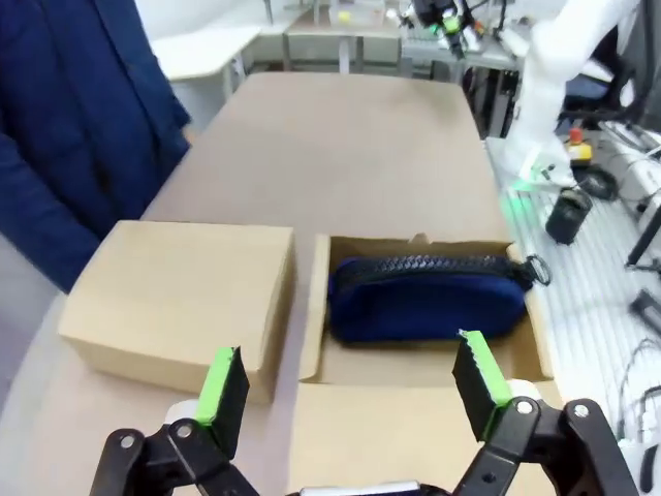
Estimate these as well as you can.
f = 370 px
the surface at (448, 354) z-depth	412 mm
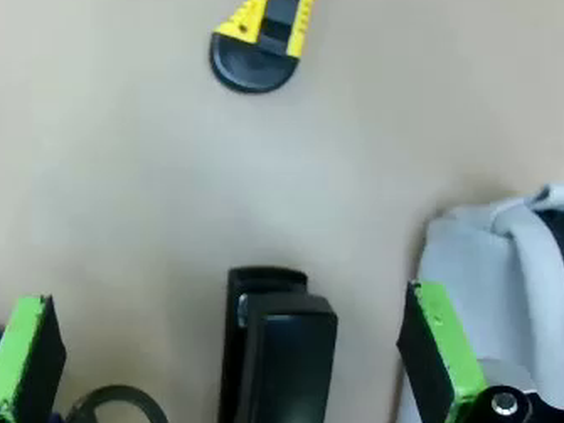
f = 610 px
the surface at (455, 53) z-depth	273 mm
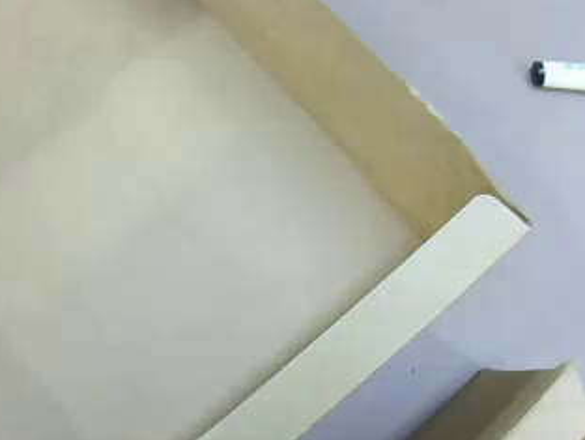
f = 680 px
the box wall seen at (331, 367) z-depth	146 mm
